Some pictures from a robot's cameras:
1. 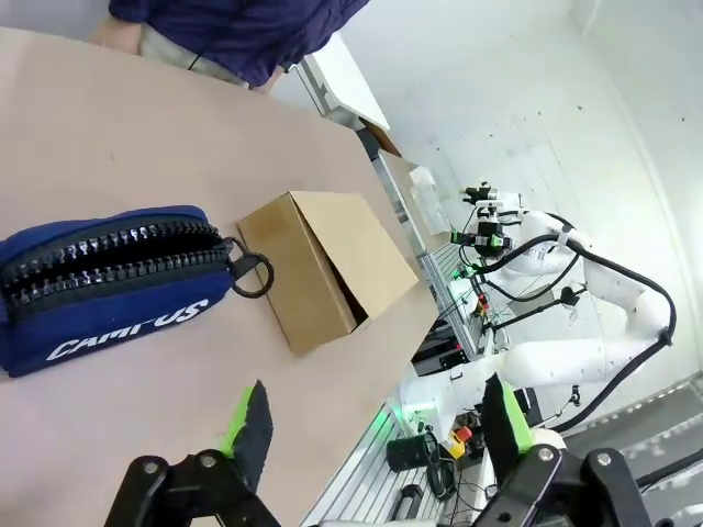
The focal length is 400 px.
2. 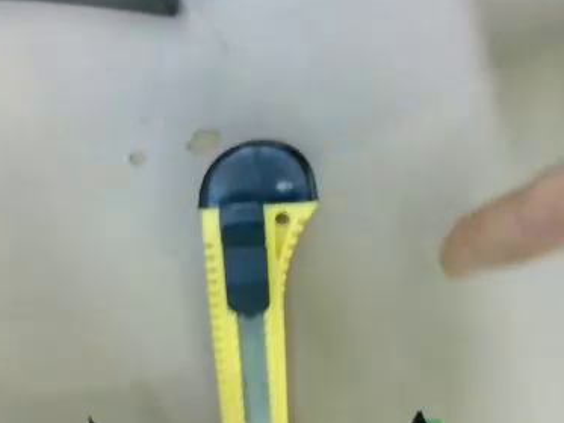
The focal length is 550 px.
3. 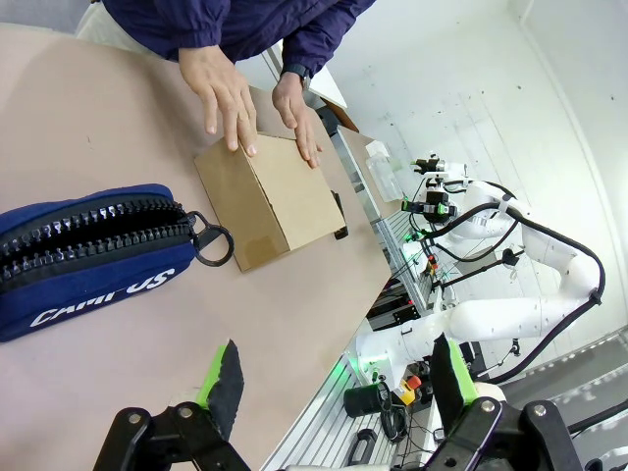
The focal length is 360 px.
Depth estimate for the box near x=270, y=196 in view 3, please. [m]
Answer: 0.45
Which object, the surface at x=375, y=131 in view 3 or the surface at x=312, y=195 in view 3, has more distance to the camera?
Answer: surface at x=375, y=131 in view 3
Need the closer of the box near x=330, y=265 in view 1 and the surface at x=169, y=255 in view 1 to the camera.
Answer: surface at x=169, y=255 in view 1
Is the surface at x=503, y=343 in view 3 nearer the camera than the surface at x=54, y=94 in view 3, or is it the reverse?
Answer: surface at x=54, y=94 in view 3
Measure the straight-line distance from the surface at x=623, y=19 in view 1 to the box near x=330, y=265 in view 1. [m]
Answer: 3.24
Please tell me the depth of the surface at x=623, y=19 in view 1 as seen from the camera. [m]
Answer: 2.06
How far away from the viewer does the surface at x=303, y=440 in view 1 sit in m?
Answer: 0.44
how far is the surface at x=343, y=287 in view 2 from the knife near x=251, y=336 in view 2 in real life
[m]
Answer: 0.04
